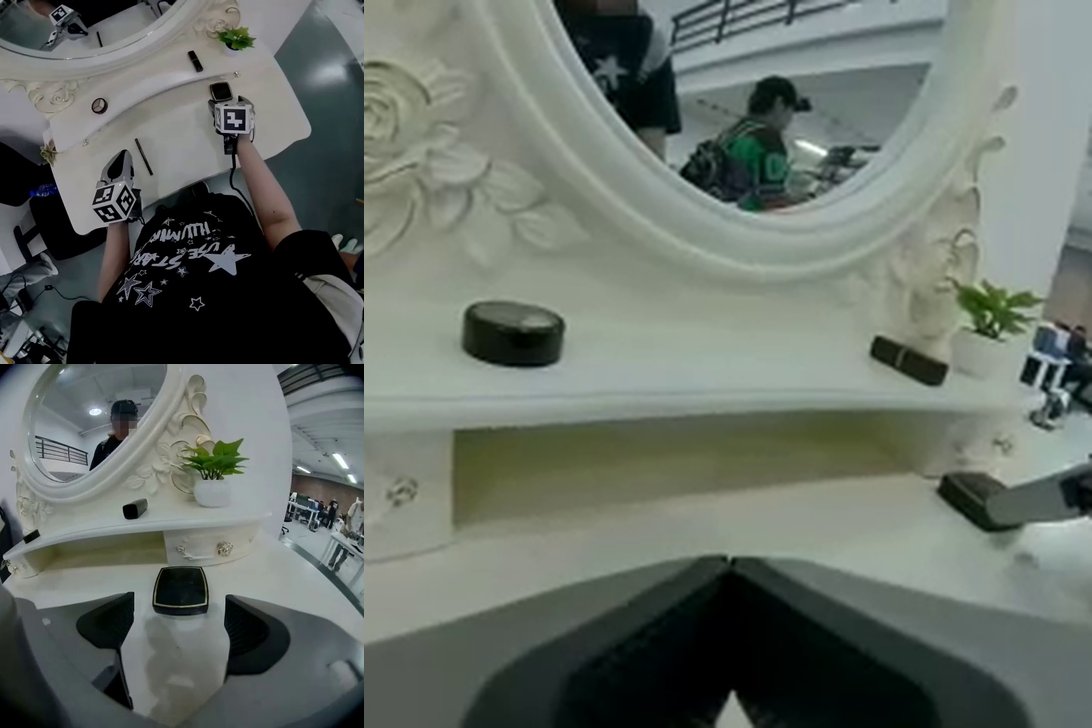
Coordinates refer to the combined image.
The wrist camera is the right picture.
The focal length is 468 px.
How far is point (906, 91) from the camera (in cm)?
341.8
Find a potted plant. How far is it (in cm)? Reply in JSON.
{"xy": [991, 300], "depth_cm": 43.3}
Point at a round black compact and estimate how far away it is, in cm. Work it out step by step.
Pixel: (511, 337)
Opposite edges: (461, 328), (560, 340)
Apparent size = √((560 - 461)² + (340 - 328)²) = 100 px
Real size ≈ 4.7 cm
Depth = focal length × real size / apparent size = 468 × 4.7 / 100 = 22.0 cm
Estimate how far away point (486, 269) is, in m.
0.27
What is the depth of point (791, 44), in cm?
392.6
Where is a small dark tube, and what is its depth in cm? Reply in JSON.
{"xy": [906, 359], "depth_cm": 37.9}
